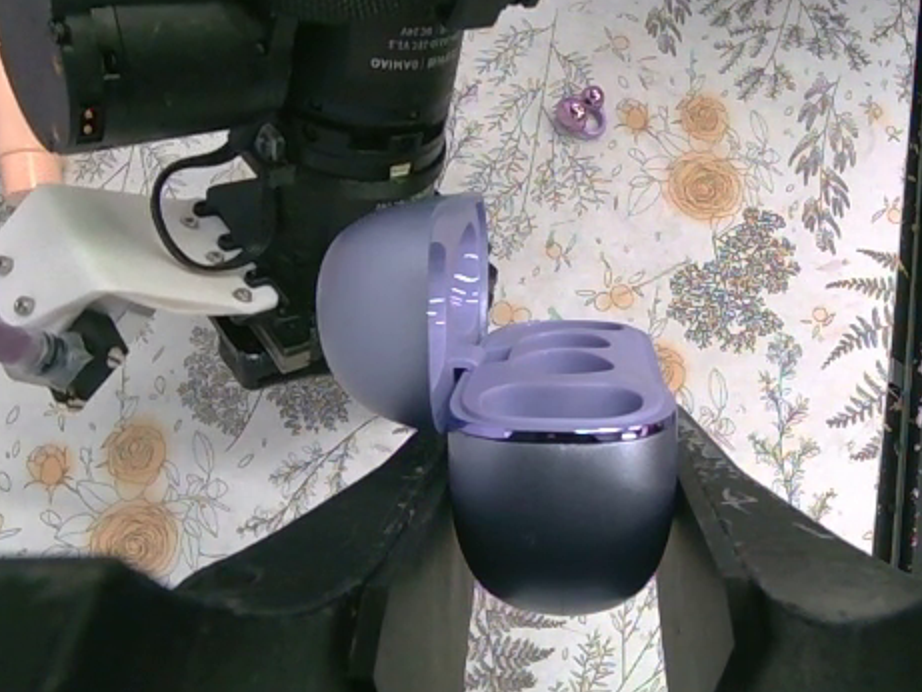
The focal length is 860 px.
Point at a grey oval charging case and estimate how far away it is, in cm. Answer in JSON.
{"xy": [547, 399], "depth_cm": 10.1}
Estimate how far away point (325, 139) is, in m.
0.25
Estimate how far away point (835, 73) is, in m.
0.49
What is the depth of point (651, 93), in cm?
47.6
